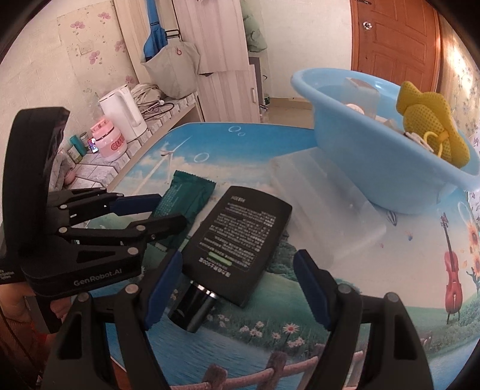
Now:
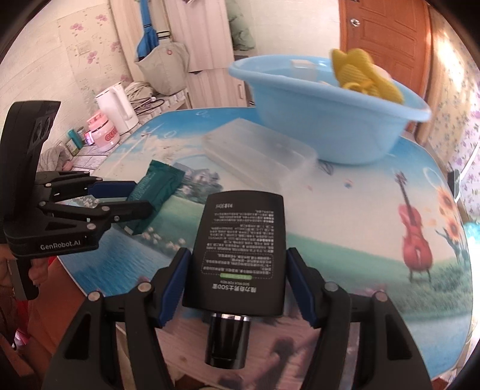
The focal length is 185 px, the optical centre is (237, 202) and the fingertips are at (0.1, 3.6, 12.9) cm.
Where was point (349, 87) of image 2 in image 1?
[426, 137]
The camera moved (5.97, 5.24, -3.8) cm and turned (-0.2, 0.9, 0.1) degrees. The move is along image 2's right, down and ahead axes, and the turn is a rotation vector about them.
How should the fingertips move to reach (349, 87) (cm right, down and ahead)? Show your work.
Same point in image 1: (426, 137)
Lens distortion: too large to triangulate
Estimated depth: about 12.8 cm
Right of the camera: about 10.8 cm
Down from the camera: about -11.1 cm
From the fingertips = (right, down, depth) - fingertips = (10.8, -11.1, 12.8) - (0.1, 3.6, 12.9) = (10.7, -14.7, -0.1) cm
Between the fingers? no
